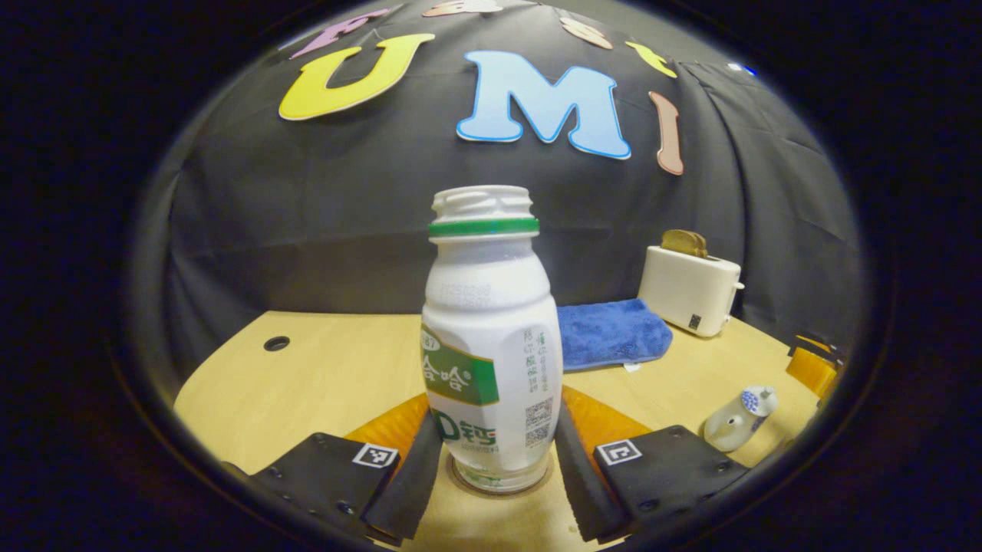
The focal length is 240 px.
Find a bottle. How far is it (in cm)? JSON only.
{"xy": [492, 346], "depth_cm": 7.2}
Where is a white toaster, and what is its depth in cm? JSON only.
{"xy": [690, 284], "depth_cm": 37.1}
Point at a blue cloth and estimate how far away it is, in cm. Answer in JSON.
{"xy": [611, 332], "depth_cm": 32.8}
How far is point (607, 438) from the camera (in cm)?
7.0
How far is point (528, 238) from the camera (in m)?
0.08
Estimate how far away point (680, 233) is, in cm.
41.0
